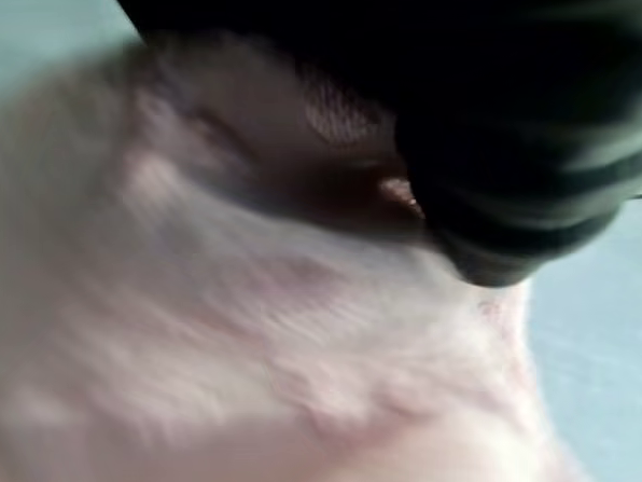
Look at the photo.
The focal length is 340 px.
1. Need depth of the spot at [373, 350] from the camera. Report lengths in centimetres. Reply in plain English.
The range from the camera to the spot at [373, 350] is 9.9 centimeters.
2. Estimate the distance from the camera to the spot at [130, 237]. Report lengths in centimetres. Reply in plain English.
Seen from the camera, the spot at [130, 237] lies at a depth of 10.3 centimeters.
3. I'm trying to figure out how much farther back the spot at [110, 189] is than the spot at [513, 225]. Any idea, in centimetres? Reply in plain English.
The depth offset of the spot at [110, 189] relative to the spot at [513, 225] is 2.9 centimeters.
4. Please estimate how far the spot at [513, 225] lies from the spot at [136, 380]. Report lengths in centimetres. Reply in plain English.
distance from the spot at [513, 225] to the spot at [136, 380] is roughly 10.3 centimeters
